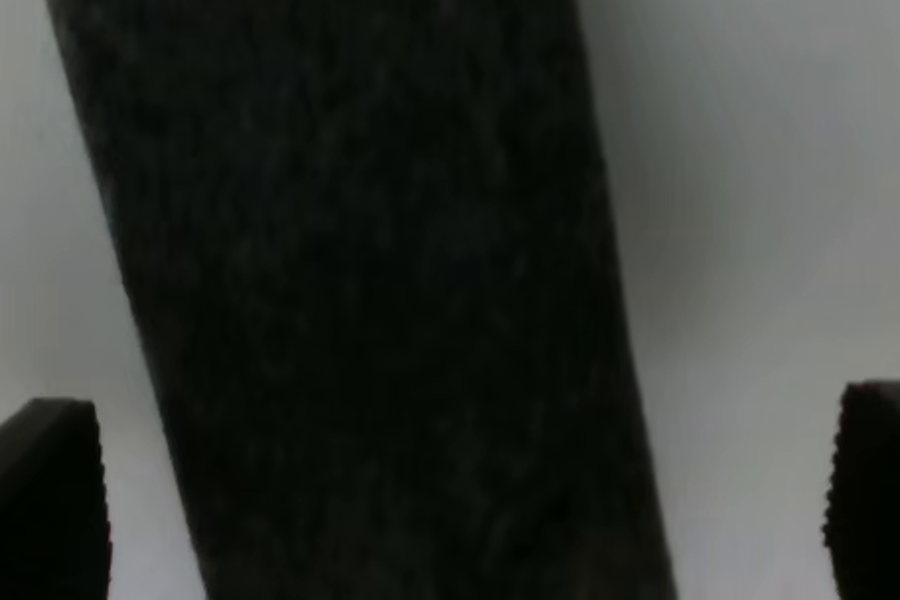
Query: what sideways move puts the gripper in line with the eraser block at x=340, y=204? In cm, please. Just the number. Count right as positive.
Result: -1.4
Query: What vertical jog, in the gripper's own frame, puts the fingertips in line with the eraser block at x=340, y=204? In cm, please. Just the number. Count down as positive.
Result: -2.7
